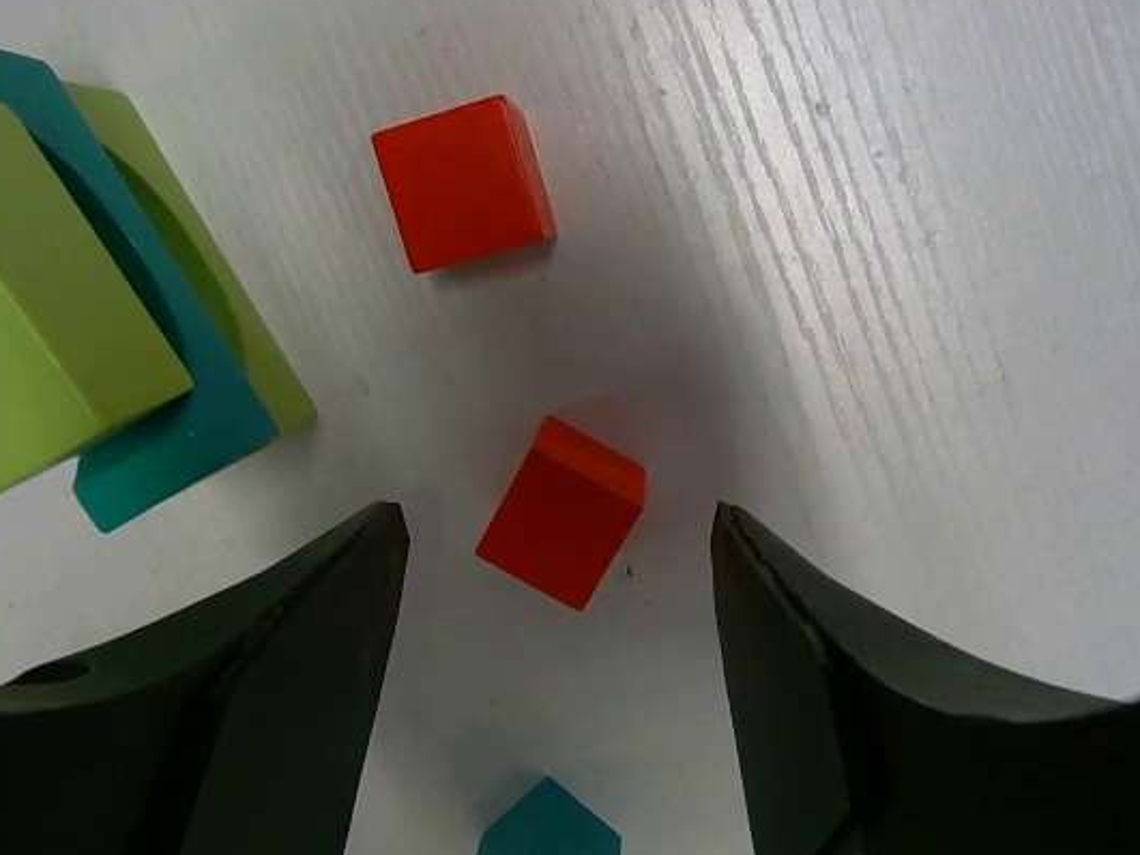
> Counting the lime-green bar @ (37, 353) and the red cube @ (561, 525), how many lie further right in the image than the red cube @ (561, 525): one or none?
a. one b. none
b. none
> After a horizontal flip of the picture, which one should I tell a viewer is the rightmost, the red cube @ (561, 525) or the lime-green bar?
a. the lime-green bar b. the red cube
a. the lime-green bar
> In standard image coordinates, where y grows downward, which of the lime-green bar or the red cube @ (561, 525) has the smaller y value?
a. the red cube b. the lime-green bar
b. the lime-green bar
